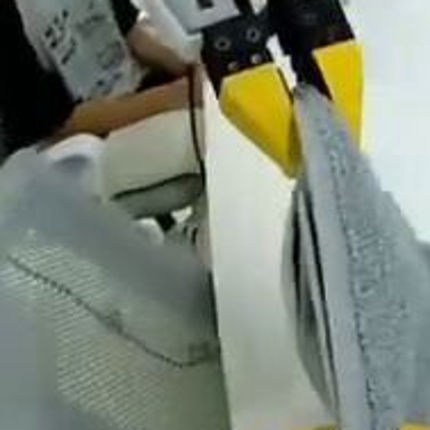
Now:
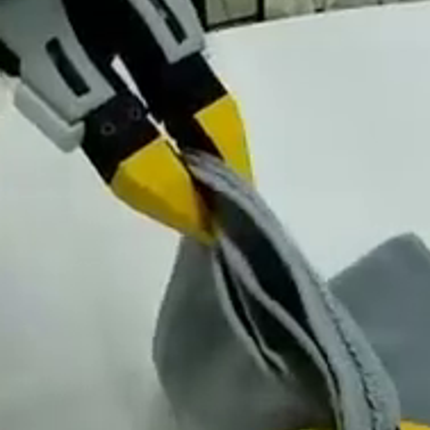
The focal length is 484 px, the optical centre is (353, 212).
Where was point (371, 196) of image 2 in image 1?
out of view
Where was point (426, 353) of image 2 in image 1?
out of view
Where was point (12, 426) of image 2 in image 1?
[253, 347]
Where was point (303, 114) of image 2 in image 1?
out of view
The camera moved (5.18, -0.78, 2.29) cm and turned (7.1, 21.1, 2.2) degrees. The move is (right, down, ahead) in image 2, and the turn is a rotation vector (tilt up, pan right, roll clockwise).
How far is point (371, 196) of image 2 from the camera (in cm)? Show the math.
In image 1: out of view, so can't triangulate
Depth by eye ≈ 41.9 cm
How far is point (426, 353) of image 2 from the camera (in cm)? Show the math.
In image 1: out of view, so can't triangulate
Depth by eye ≈ 29.8 cm
